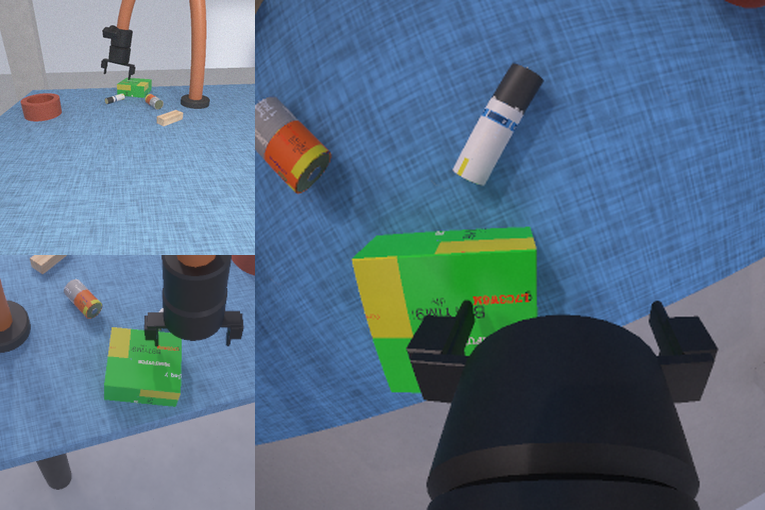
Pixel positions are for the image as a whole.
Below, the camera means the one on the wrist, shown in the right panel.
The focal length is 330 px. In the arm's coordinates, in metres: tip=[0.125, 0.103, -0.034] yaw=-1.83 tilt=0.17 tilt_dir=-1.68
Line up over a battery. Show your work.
Battery: at (498, 124)
Going straight down, the gripper lands at: (546, 264)
Error right in the image ≈ -0.027 m
Error up in the image ≈ 0.093 m
Image right, in the arm's axes = (cos(yaw), sin(yaw)) = (cos(-1.83), sin(-1.83)) = (-0.256, -0.967)
Image up, in the arm's axes = (-sin(yaw), cos(yaw)) = (0.967, -0.256)
Move = error right × image right + error up × image up = -0.027 × (-0.256, -0.967) + 0.093 × (0.967, -0.256) = (0.097, 0.002) m
Target = tip + move = (0.125, 0.103) + (0.097, 0.002) = (0.222, 0.105) m
Distance to move = √(0.097² + 0.002²) = 0.097 m
Lined up to begin with (within 0.02 m)? 0.097 ≥ 0.02, so no
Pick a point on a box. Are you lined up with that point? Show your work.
Box: at (440, 287)
Going straight down, the gripper lands at: (546, 264)
Error right in the image ≈ -0.063 m
Error up in the image ≈ 0.010 m (as if seen from straight overhead; perspective puts the point's pixel below the landing spot)
Image right, in the arm's axes = (cos(yaw), sin(yaw)) = (cos(-1.83), sin(-1.83)) = (-0.256, -0.967)
Image up, in the arm's axes = (-sin(yaw), cos(yaw)) = (0.967, -0.256)
Move = error right × image right + error up × image up = -0.063 × (-0.256, -0.967) + 0.010 × (0.967, -0.256) = (0.026, 0.058) m
Target = tip + move = (0.125, 0.103) + (0.026, 0.058) = (0.151, 0.161) m
Distance to move = √(0.026² + 0.058²) = 0.064 m
Lined up (within 0.02 m)? 0.064 ≥ 0.02, so no
